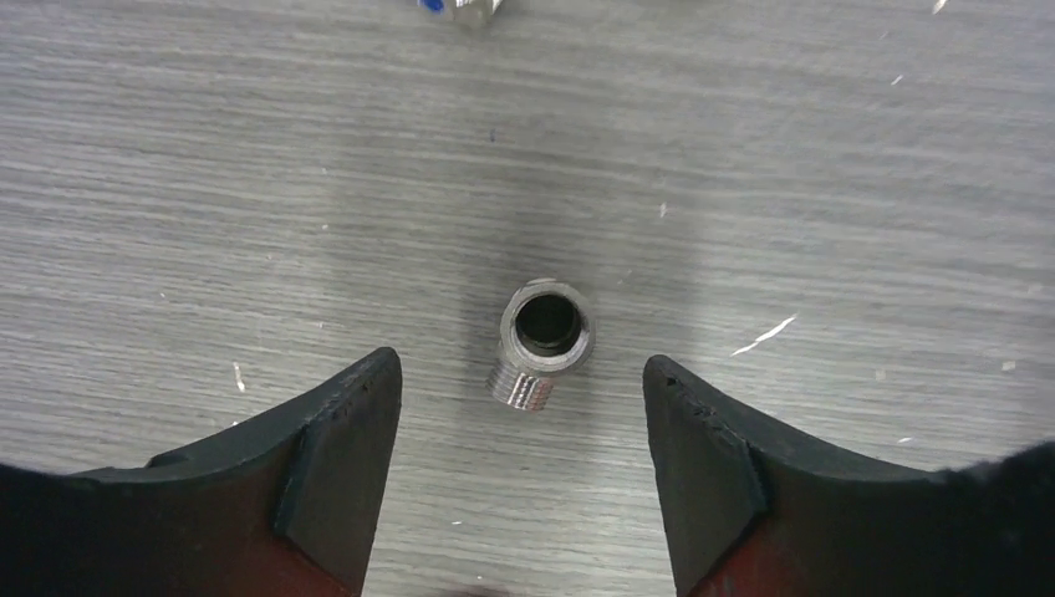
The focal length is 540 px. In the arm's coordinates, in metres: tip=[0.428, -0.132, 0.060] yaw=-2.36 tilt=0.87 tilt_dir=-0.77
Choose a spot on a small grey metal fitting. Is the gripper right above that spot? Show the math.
Small grey metal fitting: at (548, 332)
Where the gripper would land: (521, 356)
Error right in the picture ≈ 0.010 m
Error up in the picture ≈ 0.007 m
Picture right, in the arm's axes = (cos(yaw), sin(yaw)) = (cos(-2.36), sin(-2.36)) = (-0.710, -0.704)
Picture up, in the arm's axes = (-sin(yaw), cos(yaw)) = (0.704, -0.710)
Move = error right × picture right + error up × picture up = 0.010 × (-0.710, -0.704) + 0.007 × (0.704, -0.710) = (-0.002, -0.012) m
Goal = tip + move = (0.428, -0.132) + (-0.002, -0.012) = (0.426, -0.144) m
Distance to move = √((-0.002)² + (-0.012)²) = 0.012 m
Lined up (within 0.02 m)? 0.012 < 0.02, so yes
